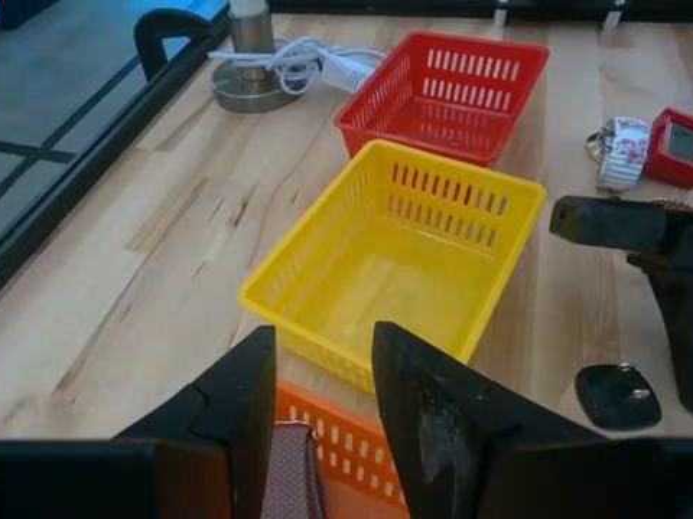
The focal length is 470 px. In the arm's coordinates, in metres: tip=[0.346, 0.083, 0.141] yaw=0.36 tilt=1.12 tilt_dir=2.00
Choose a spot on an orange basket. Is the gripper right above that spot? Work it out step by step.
Orange basket: pixel (355, 456)
Where the gripper would land: below the image
Gap right in the image ≈ 0.004 m
Gap up in the image ≈ 0.019 m
Image right, in the arm's axes = (cos(yaw), sin(yaw)) = (cos(0.36), sin(0.36)) = (0.936, 0.352)
Image up, in the arm's axes = (-sin(yaw), cos(yaw)) = (-0.352, 0.936)
Move = gap right × image right + gap up × image up = 0.004 × (0.936, 0.352) + 0.019 × (-0.352, 0.936) = (-0.003, 0.019) m
New position = tip + move = (0.346, 0.083) + (-0.003, 0.019) = (0.343, 0.102) m
Length of the move = √((-0.003)² + 0.019²) = 0.019 m
Lined up (within 0.02 m)? 0.019 < 0.02, so yes
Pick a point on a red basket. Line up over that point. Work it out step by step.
Red basket: pixel (442, 98)
Where the gripper would land: below the image
Gap right in the image ≈ 0.113 m
Gap up in the image ≈ 0.335 m
Image right, in the arm's axes = (cos(yaw), sin(yaw)) = (cos(0.36), sin(0.36)) = (0.936, 0.352)
Image up, in the arm's axes = (-sin(yaw), cos(yaw)) = (-0.352, 0.936)
Move = gap right × image right + gap up × image up = 0.113 × (0.936, 0.352) + 0.335 × (-0.352, 0.936) = (-0.012, 0.353) m
New position = tip + move = (0.346, 0.083) + (-0.012, 0.353) = (0.334, 0.436) m
Length of the move = √((-0.012)² + 0.353²) = 0.353 m
Already lined up (within 0.02 m)? 0.353 ≥ 0.02, so no
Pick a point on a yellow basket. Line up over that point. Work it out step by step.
Yellow basket: pixel (403, 245)
Where the gripper would land: below the image
Gap right in the image ≈ 0.050 m
Gap up in the image ≈ 0.167 m
Image right, in the arm's axes = (cos(yaw), sin(yaw)) = (cos(0.36), sin(0.36)) = (0.936, 0.352)
Image up, in the arm's axes = (-sin(yaw), cos(yaw)) = (-0.352, 0.936)
Move = gap right × image right + gap up × image up = 0.050 × (0.936, 0.352) + 0.167 × (-0.352, 0.936) = (-0.012, 0.174) m
New position = tip + move = (0.346, 0.083) + (-0.012, 0.174) = (0.334, 0.257) m
Length of the move = √((-0.012)² + 0.174²) = 0.174 m
Already lined up (within 0.02 m)? 0.174 ≥ 0.02, so no
